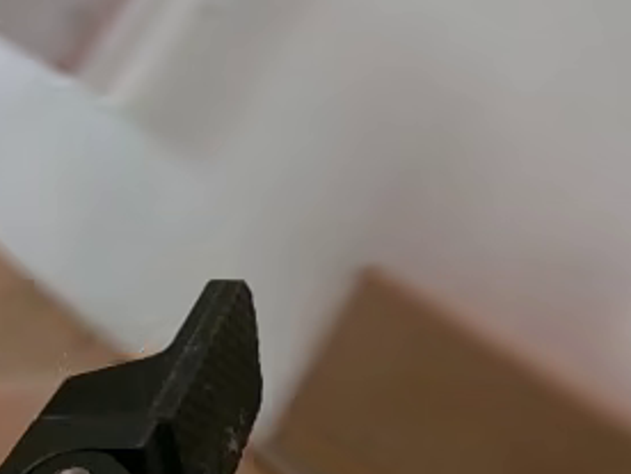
How far would I have to move to get from point (458, 60) to point (435, 344) in a straight line? [inches]
=> Roughly 10.8 inches.
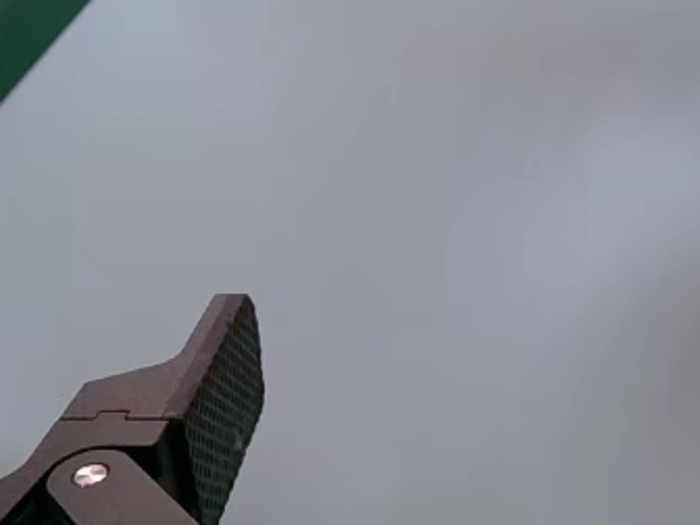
How far would I have to move to get from point (211, 51) to point (494, 280) in a straight line? [inches]
=> Roughly 8.3 inches.
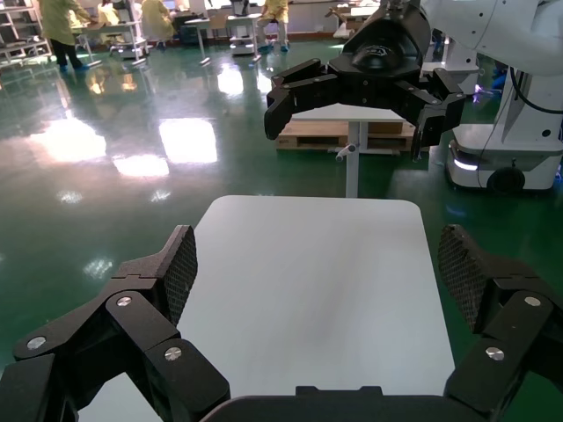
How far would I have to move to get from point (380, 24) to point (90, 354) in a straight line? [inches]
=> Roughly 13.0 inches.
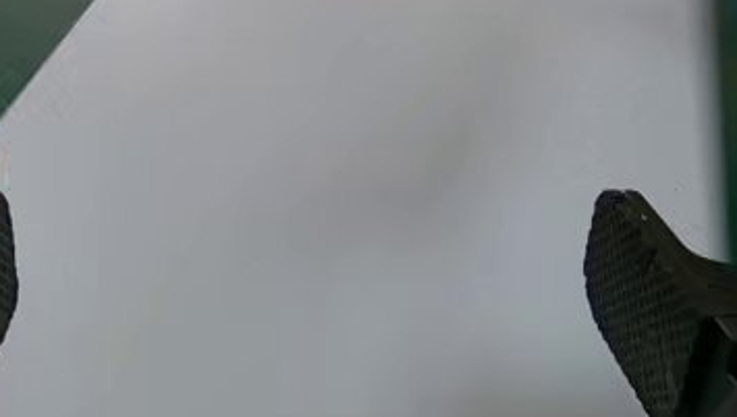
How far would I have to move to get from point (578, 154) to point (567, 181) in a straight line? [inches]
=> Roughly 1.3 inches.
